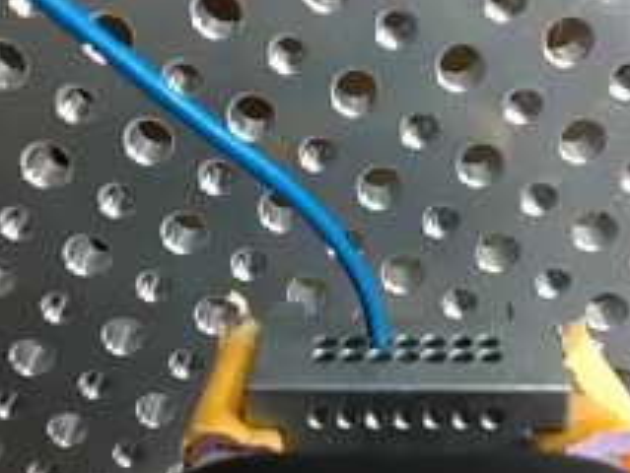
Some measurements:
**Question:** How far from the camera would you say the connector at (409, 379) is in centimetres? Round it. Spell it out.
**Answer:** Eleven centimetres

**Question:** Which one's further back, the surface at (563, 167) or the surface at (368, 382)?
**Answer:** The surface at (563, 167)

**Question:** Find the distance between the surface at (368, 382) and the surface at (175, 235). Use centimetres. Round it. Spell it out.
**Answer:** Eight centimetres

